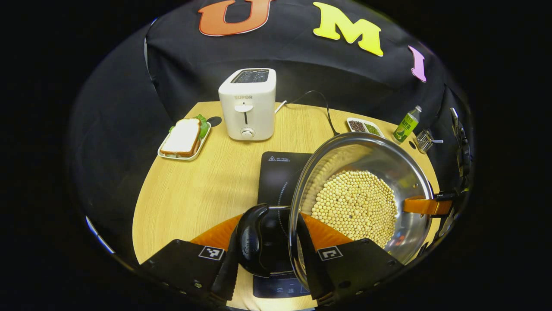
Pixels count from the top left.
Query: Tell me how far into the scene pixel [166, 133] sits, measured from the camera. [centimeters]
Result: roughly 51.7 centimeters
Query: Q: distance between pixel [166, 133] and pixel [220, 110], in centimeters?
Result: roughly 36.5 centimeters
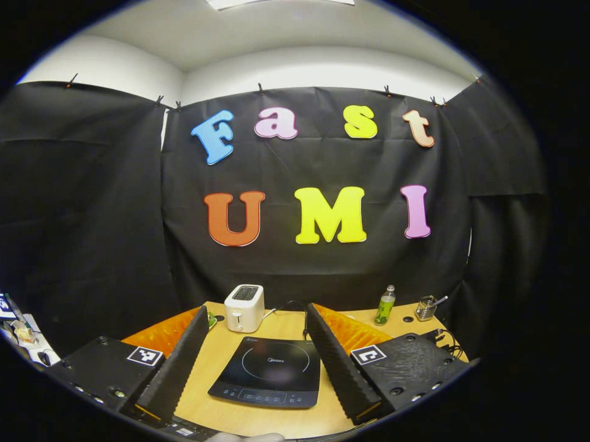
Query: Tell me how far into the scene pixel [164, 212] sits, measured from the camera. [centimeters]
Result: roughly 92.6 centimeters
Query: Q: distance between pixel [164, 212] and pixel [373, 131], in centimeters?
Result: roughly 126.6 centimeters
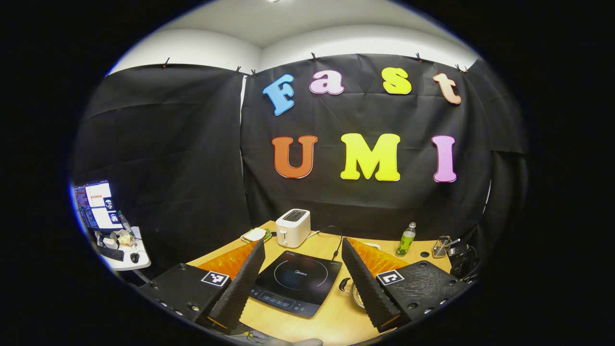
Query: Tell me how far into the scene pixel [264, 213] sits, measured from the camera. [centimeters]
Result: roughly 108.7 centimeters
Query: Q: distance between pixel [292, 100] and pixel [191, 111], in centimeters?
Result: roughly 70.2 centimeters
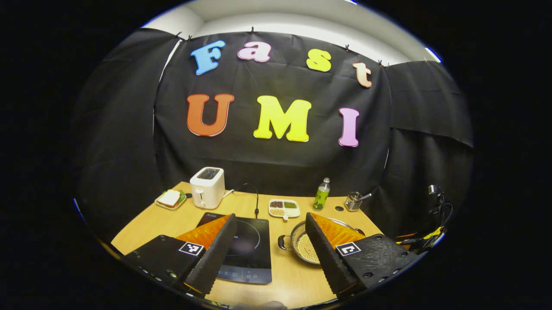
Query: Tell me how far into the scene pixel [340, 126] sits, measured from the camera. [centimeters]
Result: roughly 82.4 centimeters
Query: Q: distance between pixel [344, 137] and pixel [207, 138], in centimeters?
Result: roughly 87.5 centimeters
